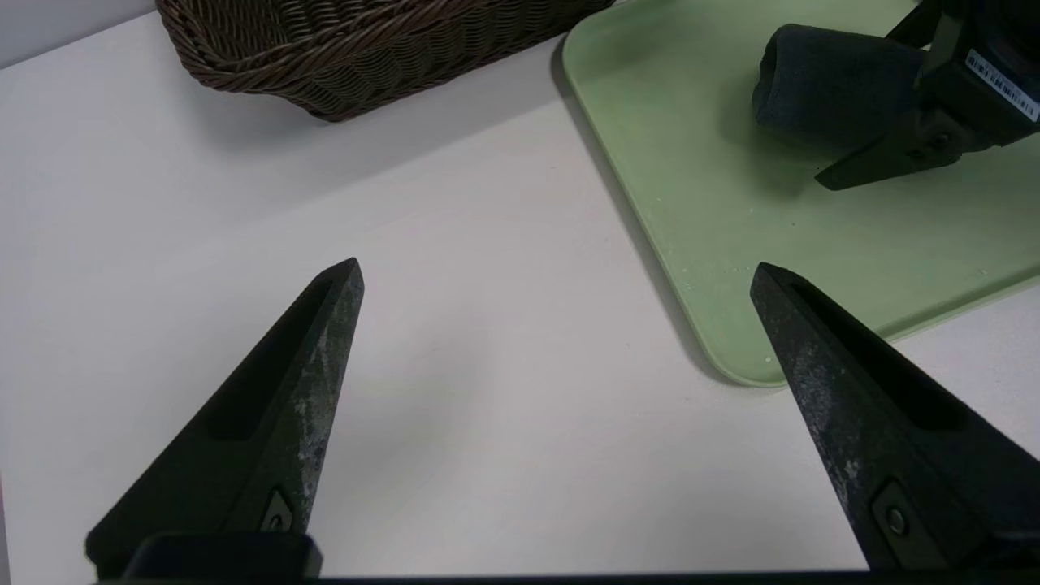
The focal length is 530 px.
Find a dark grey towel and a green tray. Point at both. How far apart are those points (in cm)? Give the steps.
Dark grey towel: pixel (832, 96), depth ≈ 29.0 cm
Green tray: pixel (915, 244), depth ≈ 30.4 cm
Difference in the image plane ≈ 10.0 cm
Depth difference = 30.4 - 29.0 = 1.4 cm
Distance = √(difference in the image plane² + depth difference²) = √(10.0² + 1.4²) = 10.1 cm
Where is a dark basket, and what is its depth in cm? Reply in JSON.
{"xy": [341, 55], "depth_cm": 26.5}
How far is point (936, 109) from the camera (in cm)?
23.1
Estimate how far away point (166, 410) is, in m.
0.32
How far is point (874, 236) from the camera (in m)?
0.31
